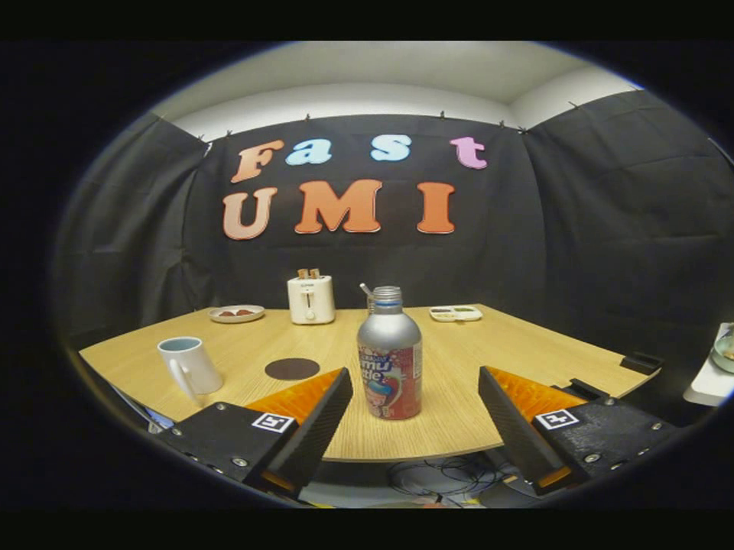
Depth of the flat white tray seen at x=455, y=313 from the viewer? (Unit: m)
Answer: 0.748 m, roughly.
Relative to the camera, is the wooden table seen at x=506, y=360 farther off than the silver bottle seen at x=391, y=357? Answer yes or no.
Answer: Yes.
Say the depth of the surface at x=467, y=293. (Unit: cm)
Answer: Around 100.2 cm.
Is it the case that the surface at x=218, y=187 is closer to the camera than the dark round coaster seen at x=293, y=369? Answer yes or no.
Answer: No.
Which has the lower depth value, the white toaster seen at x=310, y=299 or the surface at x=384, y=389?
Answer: the surface at x=384, y=389
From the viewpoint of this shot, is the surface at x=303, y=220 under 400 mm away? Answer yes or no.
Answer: No.
